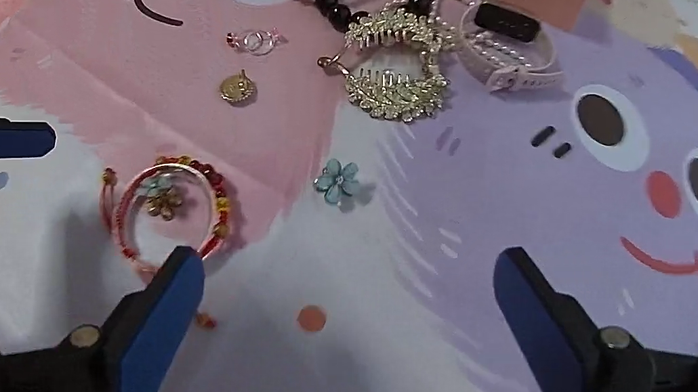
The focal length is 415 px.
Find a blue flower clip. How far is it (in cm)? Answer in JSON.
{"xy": [339, 183], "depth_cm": 20.5}
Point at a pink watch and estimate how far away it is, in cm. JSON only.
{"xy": [511, 51], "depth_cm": 25.5}
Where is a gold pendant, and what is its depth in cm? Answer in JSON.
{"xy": [238, 85], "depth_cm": 23.2}
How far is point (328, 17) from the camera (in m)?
0.258
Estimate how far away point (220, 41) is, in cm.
25.2
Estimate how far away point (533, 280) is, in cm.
9.3
